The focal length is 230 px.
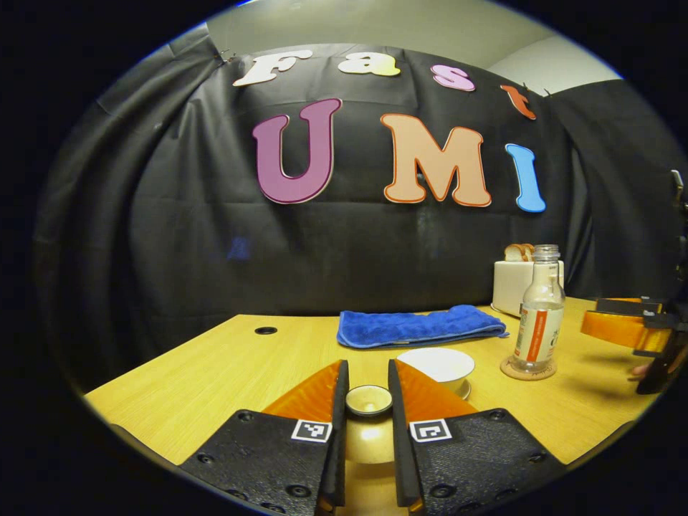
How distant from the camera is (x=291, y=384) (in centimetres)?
25.1

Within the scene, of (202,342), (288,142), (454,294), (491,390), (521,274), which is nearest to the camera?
(491,390)

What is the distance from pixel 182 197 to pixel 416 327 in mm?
703

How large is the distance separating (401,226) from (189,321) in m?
0.666

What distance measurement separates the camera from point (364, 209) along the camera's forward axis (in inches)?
22.43

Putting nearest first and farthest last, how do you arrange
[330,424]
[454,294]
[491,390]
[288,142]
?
[330,424], [491,390], [288,142], [454,294]

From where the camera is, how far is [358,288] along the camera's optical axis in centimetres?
59.1

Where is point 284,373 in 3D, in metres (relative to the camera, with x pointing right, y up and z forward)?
(-0.090, -0.186, 0.282)

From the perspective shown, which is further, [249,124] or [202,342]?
[249,124]

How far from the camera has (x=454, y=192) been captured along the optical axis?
558 millimetres

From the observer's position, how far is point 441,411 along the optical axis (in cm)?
7.0

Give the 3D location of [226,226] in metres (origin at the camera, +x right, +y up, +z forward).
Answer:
(-0.332, 0.099, 0.577)

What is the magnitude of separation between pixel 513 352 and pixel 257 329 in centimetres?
52.7

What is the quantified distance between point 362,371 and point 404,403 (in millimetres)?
235

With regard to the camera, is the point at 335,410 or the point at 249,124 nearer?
the point at 335,410

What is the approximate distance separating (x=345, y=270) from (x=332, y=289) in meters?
0.069

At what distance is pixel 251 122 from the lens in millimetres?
559

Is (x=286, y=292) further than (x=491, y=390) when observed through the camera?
Yes

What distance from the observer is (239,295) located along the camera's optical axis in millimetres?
591

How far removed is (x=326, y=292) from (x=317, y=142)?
42.6 centimetres

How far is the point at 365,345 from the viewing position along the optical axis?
0.367m

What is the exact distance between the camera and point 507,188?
55.9 centimetres

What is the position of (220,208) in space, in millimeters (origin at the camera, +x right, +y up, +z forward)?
(-355, 158, 573)
